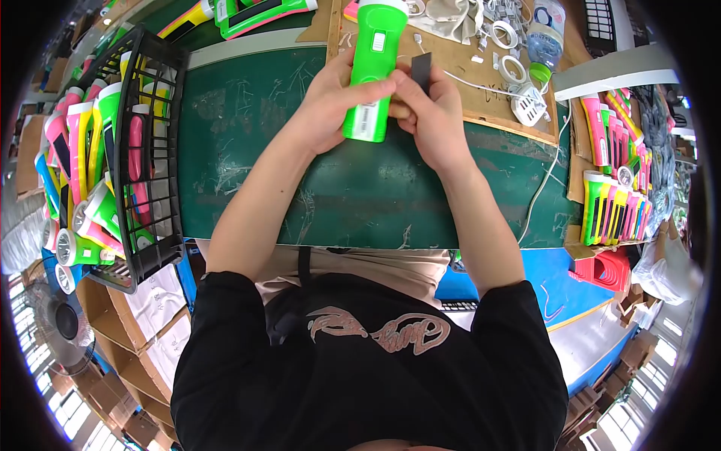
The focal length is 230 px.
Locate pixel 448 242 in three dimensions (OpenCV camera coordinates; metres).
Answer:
(0.142, 0.027, 0.336)

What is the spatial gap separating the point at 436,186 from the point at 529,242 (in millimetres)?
228

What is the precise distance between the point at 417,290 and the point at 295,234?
27.0cm

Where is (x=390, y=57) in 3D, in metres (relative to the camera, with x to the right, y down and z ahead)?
(0.033, -0.164, 0.180)

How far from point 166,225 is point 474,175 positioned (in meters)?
0.45

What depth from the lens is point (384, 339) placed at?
0.865ft

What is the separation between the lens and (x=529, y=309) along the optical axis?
230mm

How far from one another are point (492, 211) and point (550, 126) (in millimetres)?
247

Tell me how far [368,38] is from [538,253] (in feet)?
4.94

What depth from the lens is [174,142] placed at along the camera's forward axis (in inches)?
10.61

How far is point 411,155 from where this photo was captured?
306 mm

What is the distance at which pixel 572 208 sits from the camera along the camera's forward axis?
1.099ft

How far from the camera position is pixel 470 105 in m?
0.28

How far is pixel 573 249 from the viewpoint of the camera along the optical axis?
1.106ft

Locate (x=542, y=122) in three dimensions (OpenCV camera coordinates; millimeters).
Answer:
(338, -185, 285)

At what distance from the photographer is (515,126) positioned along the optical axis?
0.883 feet

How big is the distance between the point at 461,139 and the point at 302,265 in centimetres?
35.6

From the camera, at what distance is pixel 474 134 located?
0.30 meters
